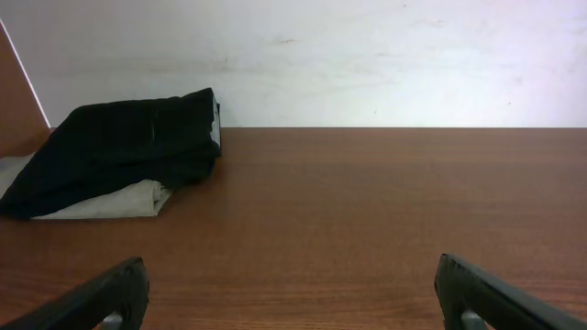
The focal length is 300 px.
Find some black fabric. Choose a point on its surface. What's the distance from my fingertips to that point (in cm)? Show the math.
Where the fingertips would meet: at (291, 271), depth: about 9.5 cm
Black fabric: at (123, 142), depth: about 47.4 cm
Forward = object depth - fingertip depth = 47.4 - 9.5 = 37.9 cm
Right of the fingertips: about -27.4 cm
Down from the fingertips: about -7.1 cm
Straight-line distance = sqrt(forward^2 + right^2 + down^2) = sqrt(37.9^2 + (-27.4)^2 + (-7.1)^2) = 47.3 cm
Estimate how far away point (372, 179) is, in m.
0.462
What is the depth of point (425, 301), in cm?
28.1
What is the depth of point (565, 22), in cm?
51.5
